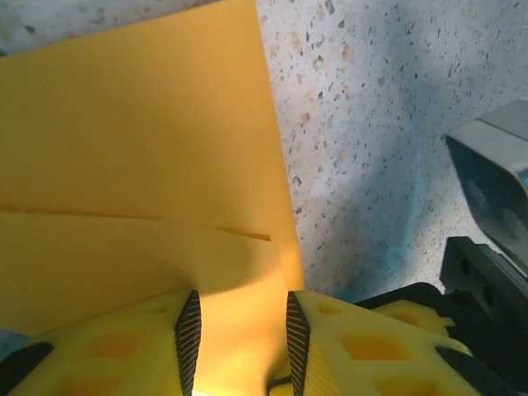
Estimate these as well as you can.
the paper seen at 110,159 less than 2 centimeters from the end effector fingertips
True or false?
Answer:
false
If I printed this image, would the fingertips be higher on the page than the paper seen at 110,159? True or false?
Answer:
false
